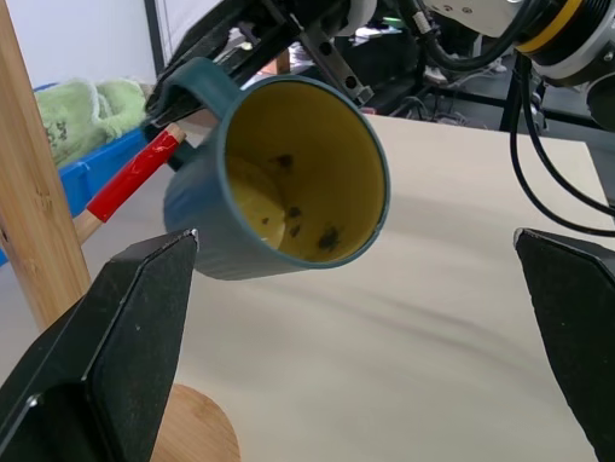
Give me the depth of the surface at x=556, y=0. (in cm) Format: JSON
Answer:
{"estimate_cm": 25.6}
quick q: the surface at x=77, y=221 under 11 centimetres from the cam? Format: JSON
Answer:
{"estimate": false}
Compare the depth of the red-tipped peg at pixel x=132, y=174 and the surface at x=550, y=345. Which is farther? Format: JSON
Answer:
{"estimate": "red-tipped peg at pixel x=132, y=174"}
